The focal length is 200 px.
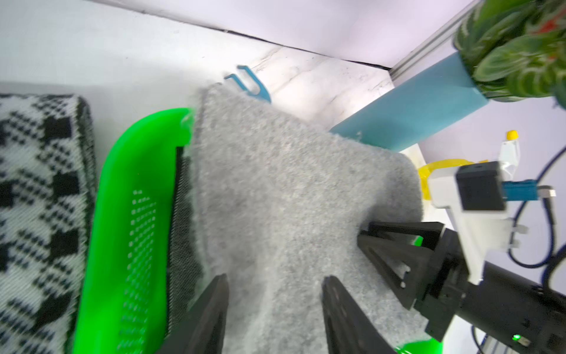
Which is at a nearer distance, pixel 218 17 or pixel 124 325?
pixel 124 325

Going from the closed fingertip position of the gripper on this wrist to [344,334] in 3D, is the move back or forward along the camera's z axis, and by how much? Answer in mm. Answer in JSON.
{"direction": "back", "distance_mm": 28}

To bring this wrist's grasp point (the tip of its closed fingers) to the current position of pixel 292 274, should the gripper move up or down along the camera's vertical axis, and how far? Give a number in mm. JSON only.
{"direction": "down", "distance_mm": 35}

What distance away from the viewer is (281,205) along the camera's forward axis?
18.2 cm

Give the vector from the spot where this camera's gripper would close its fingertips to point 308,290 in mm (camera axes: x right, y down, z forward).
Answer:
(26, 49, 87)

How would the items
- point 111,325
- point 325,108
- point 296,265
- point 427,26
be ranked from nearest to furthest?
point 111,325, point 296,265, point 325,108, point 427,26

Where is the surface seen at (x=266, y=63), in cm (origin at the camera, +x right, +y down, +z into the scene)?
(-2.6, -19.7, 37.7)

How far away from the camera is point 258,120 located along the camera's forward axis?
6.63 inches

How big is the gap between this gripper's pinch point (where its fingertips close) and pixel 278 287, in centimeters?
8.3

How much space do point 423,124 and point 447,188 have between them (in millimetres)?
125

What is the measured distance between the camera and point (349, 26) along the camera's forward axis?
42.1 centimetres

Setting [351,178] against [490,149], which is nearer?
[351,178]

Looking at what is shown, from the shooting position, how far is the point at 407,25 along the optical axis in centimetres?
47.0

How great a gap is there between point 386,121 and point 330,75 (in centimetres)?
23.9

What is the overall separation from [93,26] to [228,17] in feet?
0.598

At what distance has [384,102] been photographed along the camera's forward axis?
0.294 meters

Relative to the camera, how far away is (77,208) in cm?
16.2

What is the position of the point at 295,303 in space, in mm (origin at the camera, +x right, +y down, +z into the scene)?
(14, 104, 171)

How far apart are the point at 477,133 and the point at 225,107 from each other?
2.436ft

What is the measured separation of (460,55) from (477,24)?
0.091 ft

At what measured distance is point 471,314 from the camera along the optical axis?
0.599 ft

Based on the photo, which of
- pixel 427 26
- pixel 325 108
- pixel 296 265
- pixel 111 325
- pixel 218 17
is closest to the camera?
pixel 111 325

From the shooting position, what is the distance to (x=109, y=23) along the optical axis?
0.853 ft

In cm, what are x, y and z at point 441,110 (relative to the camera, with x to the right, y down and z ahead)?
(20.4, -7.5, 25.0)

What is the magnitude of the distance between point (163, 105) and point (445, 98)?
35.8 centimetres

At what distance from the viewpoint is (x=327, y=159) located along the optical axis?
0.660 feet
